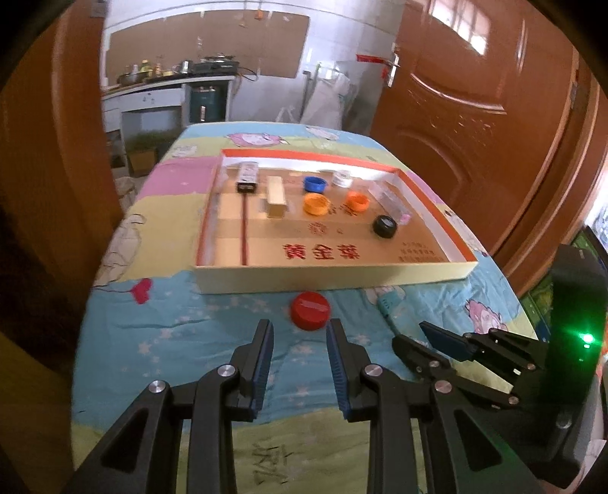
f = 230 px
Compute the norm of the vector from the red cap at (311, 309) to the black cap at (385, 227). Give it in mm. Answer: 144
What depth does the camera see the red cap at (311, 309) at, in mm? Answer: 171
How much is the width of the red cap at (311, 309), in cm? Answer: 3.0
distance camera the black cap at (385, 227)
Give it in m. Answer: 0.255
